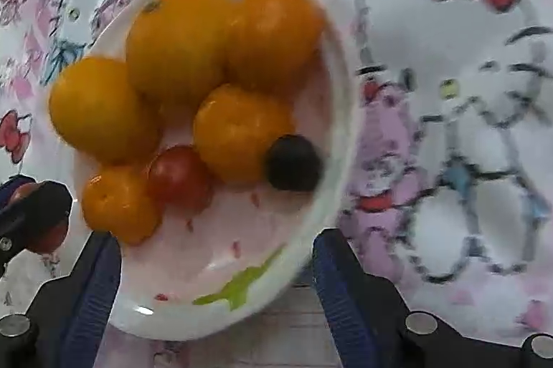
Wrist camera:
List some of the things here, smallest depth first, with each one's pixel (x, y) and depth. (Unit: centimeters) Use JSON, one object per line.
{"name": "black round fruit", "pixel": [292, 163], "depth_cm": 16.8}
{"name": "red tomato", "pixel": [48, 242], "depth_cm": 18.2}
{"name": "orange fruit", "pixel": [234, 128], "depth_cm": 18.5}
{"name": "red tomato", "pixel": [178, 179], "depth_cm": 21.0}
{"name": "orange fruit", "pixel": [117, 201], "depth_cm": 21.7}
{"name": "orange fruit", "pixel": [95, 108], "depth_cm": 21.8}

